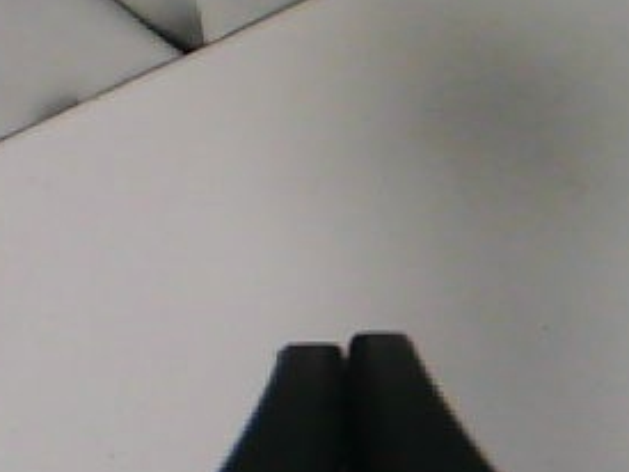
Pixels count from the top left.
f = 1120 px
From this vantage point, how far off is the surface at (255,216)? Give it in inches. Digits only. 22.4
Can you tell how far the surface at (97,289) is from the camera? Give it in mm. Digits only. 576
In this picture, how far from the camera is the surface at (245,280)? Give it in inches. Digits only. 22.1
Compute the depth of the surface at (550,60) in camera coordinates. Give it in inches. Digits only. 21.2
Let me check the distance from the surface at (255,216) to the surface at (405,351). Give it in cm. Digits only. 46.4
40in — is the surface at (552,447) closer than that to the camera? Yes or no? Yes
